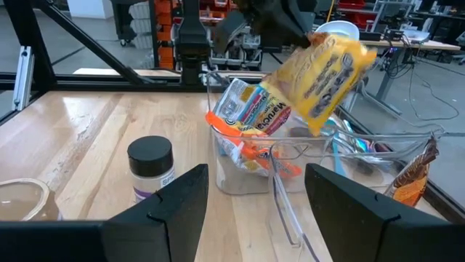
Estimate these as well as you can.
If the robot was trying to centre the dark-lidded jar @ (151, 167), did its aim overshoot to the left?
No.
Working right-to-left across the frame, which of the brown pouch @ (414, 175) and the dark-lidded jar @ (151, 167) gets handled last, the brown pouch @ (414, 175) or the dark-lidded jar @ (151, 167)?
The dark-lidded jar.
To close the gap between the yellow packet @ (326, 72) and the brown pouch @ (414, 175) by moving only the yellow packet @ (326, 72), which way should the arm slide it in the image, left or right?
Right.
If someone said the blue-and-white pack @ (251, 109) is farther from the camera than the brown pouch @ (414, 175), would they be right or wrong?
Right.
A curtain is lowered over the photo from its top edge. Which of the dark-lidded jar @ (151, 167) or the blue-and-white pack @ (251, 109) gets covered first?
The blue-and-white pack.
